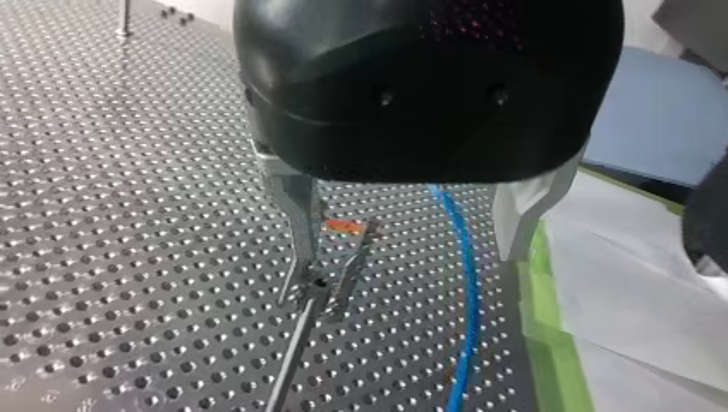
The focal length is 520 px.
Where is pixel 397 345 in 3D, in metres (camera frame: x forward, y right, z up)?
(0.407, 0.022, -0.097)

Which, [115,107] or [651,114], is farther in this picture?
[651,114]

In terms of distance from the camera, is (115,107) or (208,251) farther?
(115,107)

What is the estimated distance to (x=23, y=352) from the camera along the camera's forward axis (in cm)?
30.5

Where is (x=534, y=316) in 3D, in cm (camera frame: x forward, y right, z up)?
(49.4, 15.6, -8.9)

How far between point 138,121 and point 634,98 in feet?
3.05

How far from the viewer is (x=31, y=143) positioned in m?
0.46

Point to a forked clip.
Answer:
[332, 280]

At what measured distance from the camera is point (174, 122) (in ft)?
1.84

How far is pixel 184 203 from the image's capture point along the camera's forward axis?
0.46 meters

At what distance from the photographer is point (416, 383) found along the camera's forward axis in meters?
0.38

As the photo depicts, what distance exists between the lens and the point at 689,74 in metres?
1.16

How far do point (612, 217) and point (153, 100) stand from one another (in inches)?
24.71

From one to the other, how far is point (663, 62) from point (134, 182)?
3.848ft

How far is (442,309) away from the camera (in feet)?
1.50

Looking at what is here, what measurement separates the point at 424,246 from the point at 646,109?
2.415 ft

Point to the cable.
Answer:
(471, 284)

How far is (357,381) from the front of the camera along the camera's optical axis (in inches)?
14.55

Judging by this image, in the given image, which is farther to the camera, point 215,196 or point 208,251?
point 215,196
